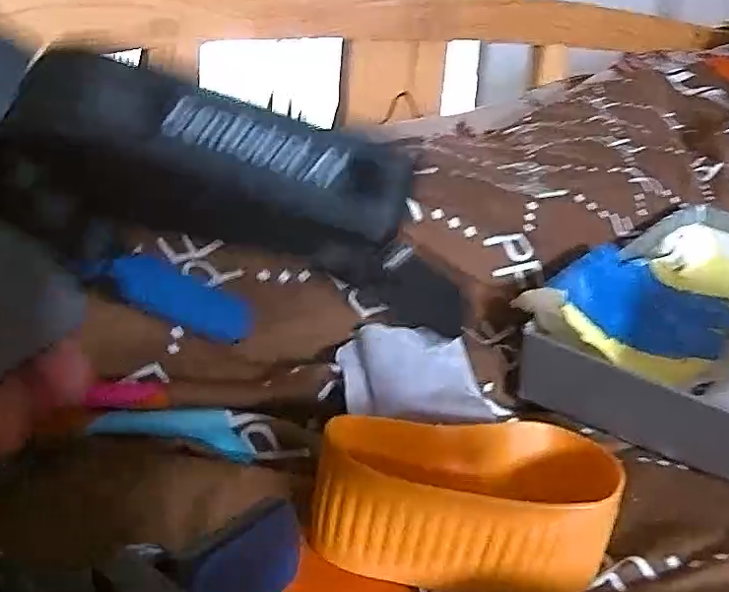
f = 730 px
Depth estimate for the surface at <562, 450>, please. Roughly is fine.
234 millimeters
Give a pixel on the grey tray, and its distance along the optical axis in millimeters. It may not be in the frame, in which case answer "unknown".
<682, 424>, 277 millimeters
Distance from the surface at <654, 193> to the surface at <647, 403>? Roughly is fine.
247 millimeters
